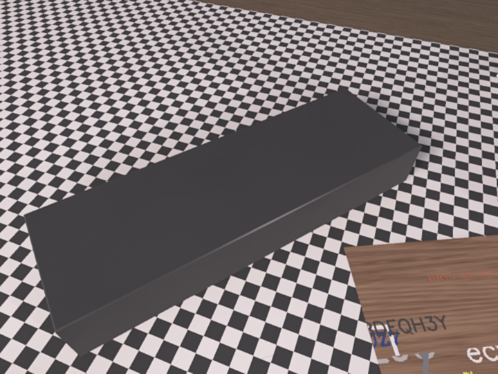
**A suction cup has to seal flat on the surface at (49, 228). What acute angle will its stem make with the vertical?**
Approx. 0 deg

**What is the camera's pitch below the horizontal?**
Approx. 49 deg

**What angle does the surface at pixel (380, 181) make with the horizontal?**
Approx. 90 deg

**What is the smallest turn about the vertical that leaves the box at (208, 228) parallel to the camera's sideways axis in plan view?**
Approx. 31 deg

